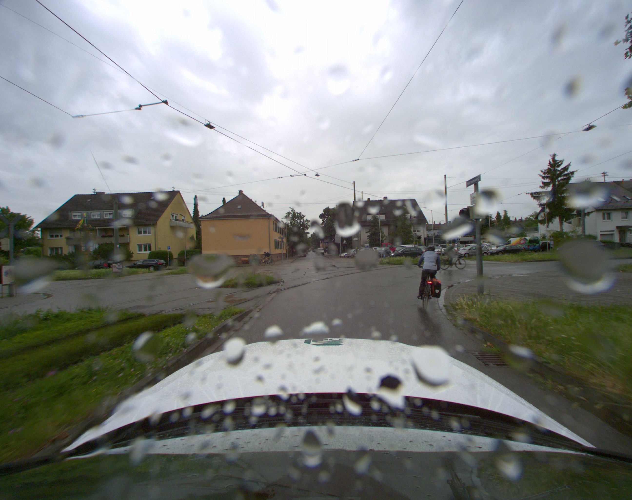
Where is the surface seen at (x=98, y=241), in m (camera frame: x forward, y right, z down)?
(37.64, -35.27, -1.08)

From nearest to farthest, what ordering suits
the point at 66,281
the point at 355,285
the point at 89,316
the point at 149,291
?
the point at 89,316 < the point at 355,285 < the point at 149,291 < the point at 66,281

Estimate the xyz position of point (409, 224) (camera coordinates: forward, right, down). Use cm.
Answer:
(5238, 1966, -514)

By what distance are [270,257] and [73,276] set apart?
56.8 feet

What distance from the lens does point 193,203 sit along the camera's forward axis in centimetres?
6573

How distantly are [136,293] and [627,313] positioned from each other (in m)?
14.5

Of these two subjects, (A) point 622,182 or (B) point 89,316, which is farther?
(A) point 622,182

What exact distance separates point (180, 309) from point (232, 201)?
3264 cm

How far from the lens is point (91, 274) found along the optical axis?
2041 centimetres

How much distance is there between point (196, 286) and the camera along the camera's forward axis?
11.4m

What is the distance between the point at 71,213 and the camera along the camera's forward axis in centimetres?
3861

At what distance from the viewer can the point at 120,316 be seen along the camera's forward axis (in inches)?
225

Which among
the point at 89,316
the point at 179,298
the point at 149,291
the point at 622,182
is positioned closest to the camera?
the point at 89,316

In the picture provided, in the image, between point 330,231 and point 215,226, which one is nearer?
point 215,226

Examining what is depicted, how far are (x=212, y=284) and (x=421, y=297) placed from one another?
29.1 ft

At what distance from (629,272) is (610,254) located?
11.7 m

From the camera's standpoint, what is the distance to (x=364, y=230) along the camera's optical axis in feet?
181

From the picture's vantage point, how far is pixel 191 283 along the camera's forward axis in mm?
13074

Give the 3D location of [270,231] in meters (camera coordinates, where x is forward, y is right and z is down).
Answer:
(34.62, -7.37, -2.51)

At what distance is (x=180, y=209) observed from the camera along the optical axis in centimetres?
4451

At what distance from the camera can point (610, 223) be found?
38.0 metres

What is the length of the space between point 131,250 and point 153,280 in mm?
28840

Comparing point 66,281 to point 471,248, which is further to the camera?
point 471,248
